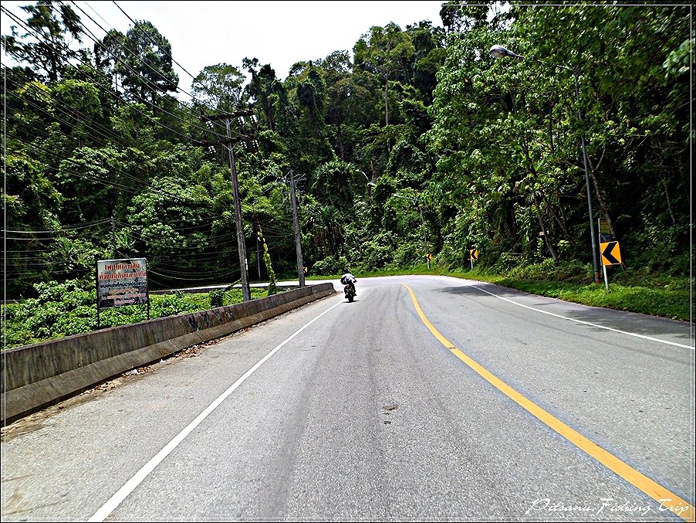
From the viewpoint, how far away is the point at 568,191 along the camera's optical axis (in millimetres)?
25312

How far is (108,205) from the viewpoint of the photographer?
54.3 m

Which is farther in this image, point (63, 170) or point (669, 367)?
point (63, 170)

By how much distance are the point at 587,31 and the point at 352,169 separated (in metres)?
58.7

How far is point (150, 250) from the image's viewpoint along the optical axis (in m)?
53.2

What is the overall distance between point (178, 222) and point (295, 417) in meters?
54.0

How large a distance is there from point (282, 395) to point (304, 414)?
101 cm

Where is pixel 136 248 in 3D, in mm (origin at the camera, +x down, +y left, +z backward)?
(-1529, 24681, -52719)

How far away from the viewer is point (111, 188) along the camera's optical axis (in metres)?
53.9

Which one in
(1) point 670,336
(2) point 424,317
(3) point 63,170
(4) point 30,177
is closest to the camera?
(1) point 670,336

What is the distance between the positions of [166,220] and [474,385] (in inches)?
2131

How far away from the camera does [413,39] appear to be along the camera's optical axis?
7125 centimetres

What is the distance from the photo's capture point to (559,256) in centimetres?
2589

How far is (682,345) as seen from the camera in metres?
7.36

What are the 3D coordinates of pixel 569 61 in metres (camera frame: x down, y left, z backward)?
(-5.73, -6.36, -12.97)

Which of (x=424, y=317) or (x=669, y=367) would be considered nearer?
(x=669, y=367)

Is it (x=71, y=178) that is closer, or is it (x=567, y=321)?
(x=567, y=321)

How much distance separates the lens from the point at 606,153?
2059 centimetres

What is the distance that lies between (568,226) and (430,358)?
22730 millimetres

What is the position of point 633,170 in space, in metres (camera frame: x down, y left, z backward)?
(-4.07, -12.75, -20.23)

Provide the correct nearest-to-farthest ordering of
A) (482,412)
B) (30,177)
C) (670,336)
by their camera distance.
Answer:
(482,412) → (670,336) → (30,177)

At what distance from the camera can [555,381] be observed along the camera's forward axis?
18.9 feet

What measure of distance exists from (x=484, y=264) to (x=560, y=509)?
121ft
